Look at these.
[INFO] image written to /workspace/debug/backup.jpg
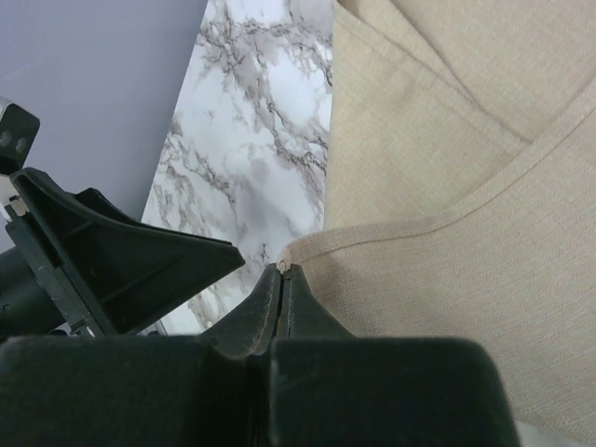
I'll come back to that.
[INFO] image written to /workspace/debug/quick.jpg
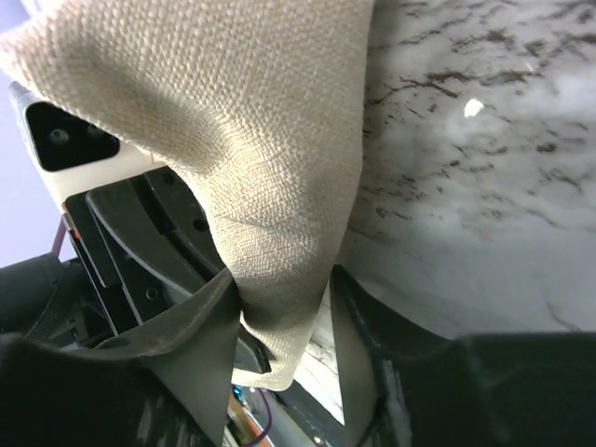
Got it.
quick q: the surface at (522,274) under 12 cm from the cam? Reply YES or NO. YES
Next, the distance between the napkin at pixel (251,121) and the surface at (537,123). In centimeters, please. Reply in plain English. Approximately 5.4 cm.
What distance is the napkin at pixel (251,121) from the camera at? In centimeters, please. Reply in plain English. Around 7.8 cm.
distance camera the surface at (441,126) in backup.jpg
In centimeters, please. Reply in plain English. The camera is 21.3 cm from the surface at (441,126) in backup.jpg.
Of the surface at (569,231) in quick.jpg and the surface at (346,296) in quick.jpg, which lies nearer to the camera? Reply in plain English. The surface at (569,231) in quick.jpg is nearer.
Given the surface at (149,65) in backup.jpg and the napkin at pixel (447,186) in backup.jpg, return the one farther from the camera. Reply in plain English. The surface at (149,65) in backup.jpg is further.
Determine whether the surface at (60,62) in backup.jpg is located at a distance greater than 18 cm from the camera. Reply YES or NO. YES
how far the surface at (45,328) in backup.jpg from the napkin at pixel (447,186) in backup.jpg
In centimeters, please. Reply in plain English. It's about 25.1 cm.
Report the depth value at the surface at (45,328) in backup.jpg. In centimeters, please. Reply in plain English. Estimated at 21.3 cm.
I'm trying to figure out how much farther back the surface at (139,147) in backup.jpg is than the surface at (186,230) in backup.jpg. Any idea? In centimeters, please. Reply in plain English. About 7.5 cm.
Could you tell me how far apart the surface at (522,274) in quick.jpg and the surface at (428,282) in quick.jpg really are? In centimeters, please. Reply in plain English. ~3.1 cm
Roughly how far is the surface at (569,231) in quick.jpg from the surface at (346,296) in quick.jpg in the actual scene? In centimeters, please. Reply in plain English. About 5.7 cm apart.
